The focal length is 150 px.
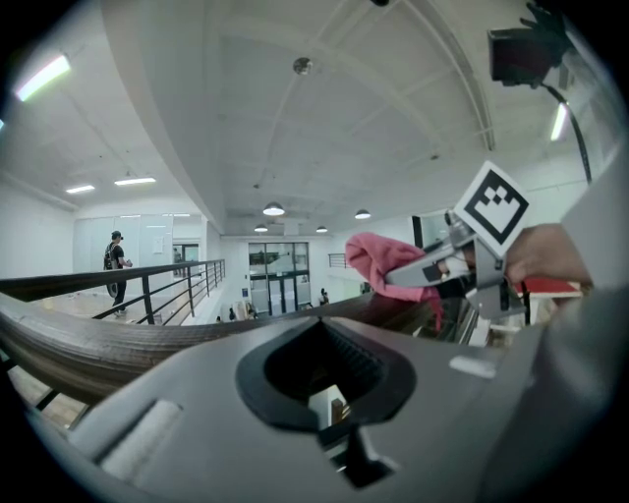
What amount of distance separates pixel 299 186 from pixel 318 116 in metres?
2.740

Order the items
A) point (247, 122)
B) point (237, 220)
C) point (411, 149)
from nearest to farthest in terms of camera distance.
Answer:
point (247, 122), point (411, 149), point (237, 220)

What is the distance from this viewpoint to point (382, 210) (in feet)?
16.683

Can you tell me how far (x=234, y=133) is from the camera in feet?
7.779

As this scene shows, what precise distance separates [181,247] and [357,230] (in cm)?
820.2

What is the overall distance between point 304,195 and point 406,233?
13.231ft

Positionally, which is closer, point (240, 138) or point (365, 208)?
point (240, 138)

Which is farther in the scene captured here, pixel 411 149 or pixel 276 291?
pixel 276 291

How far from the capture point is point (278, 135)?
267.6 cm

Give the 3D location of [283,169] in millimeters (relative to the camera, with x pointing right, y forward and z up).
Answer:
(-901, 3927, 2114)

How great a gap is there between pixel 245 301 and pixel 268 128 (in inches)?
268.22

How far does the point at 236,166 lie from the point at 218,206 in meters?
1.321

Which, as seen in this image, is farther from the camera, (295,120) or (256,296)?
(256,296)

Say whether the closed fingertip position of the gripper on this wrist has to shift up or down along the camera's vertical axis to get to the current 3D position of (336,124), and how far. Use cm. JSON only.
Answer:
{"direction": "up", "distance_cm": 245.9}

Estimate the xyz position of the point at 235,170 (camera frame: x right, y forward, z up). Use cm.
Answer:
(-218.7, 353.4, 200.1)

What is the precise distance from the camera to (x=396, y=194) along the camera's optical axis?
4513 millimetres

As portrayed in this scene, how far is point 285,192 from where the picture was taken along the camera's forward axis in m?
5.200

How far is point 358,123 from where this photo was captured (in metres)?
2.441

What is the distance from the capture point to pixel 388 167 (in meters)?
3.926

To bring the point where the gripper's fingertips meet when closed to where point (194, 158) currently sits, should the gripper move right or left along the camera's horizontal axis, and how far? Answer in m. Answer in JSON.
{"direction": "left", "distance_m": 1.606}

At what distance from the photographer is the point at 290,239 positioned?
7.683 metres

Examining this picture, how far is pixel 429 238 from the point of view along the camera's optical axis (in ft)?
16.447

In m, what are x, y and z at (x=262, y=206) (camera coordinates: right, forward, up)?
(-2.272, 6.143, 1.589)

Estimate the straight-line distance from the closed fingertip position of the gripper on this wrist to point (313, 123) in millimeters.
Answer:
3378

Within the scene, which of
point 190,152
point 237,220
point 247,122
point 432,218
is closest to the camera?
point 190,152

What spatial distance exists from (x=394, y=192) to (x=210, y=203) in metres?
5.415

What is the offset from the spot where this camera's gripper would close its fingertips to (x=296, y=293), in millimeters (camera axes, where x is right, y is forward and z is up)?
(-1051, 7823, -2744)
